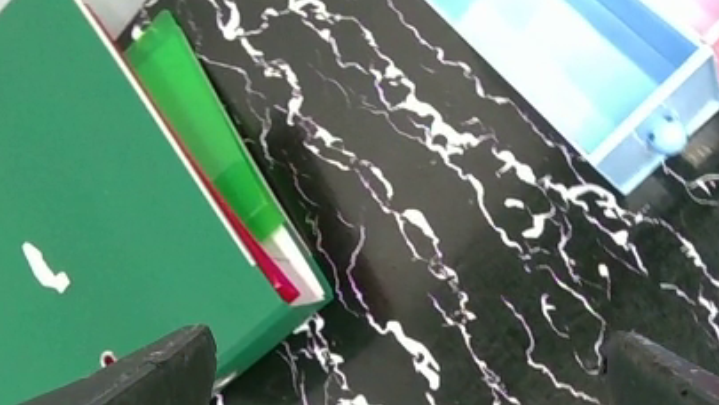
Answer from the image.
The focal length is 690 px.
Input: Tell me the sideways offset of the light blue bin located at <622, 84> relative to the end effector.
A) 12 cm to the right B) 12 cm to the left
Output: A)
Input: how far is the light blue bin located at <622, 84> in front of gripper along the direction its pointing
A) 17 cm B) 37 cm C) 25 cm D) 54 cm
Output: C)
